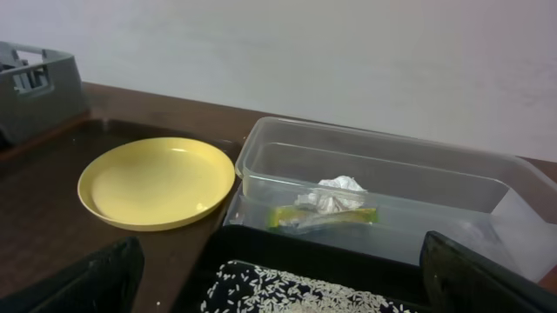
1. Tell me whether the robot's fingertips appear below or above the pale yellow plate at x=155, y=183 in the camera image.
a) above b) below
b
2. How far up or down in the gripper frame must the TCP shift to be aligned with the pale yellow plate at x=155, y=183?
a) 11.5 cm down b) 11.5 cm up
a
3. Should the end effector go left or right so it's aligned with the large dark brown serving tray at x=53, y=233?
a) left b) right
a
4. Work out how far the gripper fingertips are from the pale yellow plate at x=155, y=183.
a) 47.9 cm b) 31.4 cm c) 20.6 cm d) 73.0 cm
b
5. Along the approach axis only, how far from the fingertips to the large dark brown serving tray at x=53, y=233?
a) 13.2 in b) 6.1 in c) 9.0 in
b
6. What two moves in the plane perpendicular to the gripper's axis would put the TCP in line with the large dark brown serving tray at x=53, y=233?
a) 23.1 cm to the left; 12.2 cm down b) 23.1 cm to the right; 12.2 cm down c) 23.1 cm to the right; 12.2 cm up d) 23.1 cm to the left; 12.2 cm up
a
